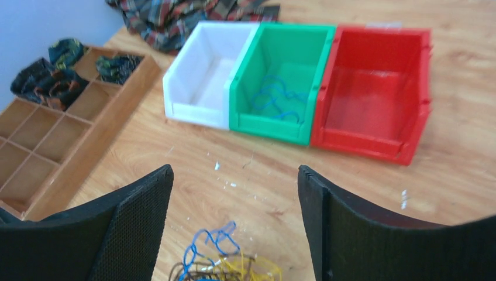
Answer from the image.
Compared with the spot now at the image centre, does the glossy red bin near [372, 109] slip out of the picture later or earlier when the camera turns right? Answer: later
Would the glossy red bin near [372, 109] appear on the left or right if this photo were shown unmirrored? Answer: right
